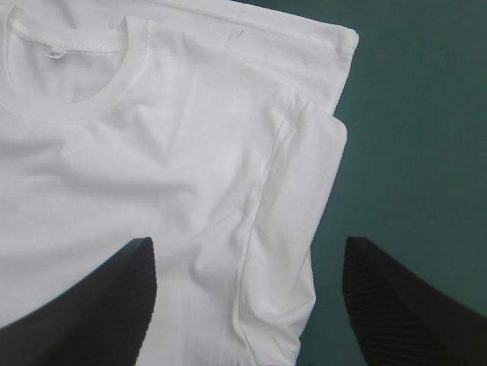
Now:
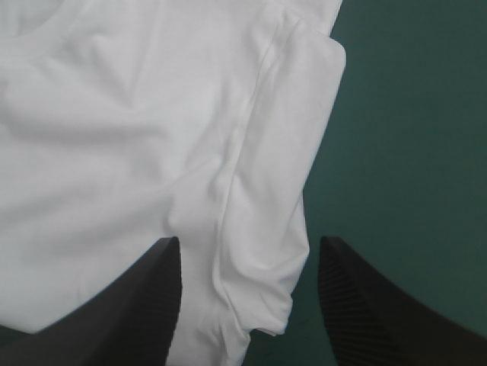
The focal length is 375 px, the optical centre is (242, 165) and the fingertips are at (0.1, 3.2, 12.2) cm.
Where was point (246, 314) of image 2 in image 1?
[260, 353]
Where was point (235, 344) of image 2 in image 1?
out of view
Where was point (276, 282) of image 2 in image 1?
[287, 326]
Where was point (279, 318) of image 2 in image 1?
[289, 358]
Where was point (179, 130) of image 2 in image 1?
[205, 187]
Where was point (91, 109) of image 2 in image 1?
[132, 166]
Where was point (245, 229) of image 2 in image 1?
[261, 278]
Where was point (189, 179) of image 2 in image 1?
[213, 231]
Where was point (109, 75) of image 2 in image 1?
[148, 139]
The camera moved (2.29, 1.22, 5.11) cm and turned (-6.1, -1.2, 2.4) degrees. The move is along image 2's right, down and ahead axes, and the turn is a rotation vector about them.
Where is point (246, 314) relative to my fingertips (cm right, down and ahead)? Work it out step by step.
Match in image 1: (260, 353)
Lens distortion: small
Corrected for the turn = (260, 353) rotated by (6.1, 1.2, -2.4) degrees = (274, 305)
Disparity in x = 274 - 246 = 28 px
Pixels from centre = 274 - 242 = 32 px
Depth = (focal length * move right - pixels from centre * move ahead) / disparity = (375 * 2.29 - 32 * 5.11) / 28 = (858.75 - 163.52) / 28 = 695.23 / 28 = 24.8 cm
Right of the camera = (x - centre x) * depth / focal length = (246 - 242) * 24.8 / 375 = 0.3 cm
Down from the camera = (y - centre y) * depth / focal length = (314 - 165) * 24.8 / 375 = 9.9 cm
From the fingertips = (right, down, depth) - fingertips = (0.3, 9.9, 24.8) - (0.1, 3.2, 12.2) = (0.2, 6.7, 12.6) cm
Would closing now pinch that exact spot? no
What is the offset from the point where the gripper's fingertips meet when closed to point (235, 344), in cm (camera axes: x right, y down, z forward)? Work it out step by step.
Match in image 1: out of view, so can't triangulate
Estimated depth ~ 25.7 cm
Right of the camera ~ -0.5 cm
Down from the camera ~ 12.1 cm
From the fingertips = (right, down, depth) - fingertips = (-0.5, 12.1, 25.7) - (0.1, 3.2, 12.2) = (-0.6, 8.9, 13.5) cm
Would closing now pinch that exact spot? no
